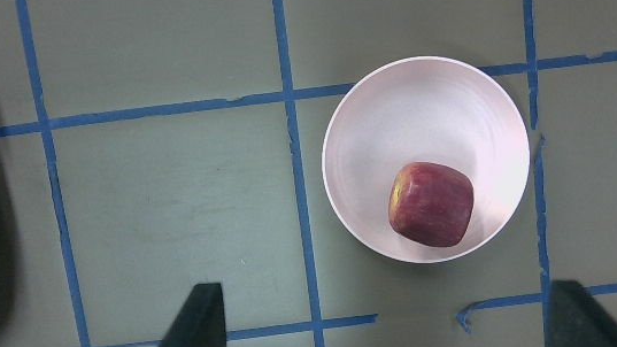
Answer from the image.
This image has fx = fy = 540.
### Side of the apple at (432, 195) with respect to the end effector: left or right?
right

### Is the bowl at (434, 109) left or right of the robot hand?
right

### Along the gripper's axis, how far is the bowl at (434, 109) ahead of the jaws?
approx. 37.2 centimeters

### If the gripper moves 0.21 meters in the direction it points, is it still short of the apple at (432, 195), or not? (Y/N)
Y

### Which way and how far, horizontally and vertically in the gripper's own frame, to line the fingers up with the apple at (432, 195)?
5.6 centimeters right; 4.9 centimeters down

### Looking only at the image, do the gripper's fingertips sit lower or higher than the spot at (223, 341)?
higher

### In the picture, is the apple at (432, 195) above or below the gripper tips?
above

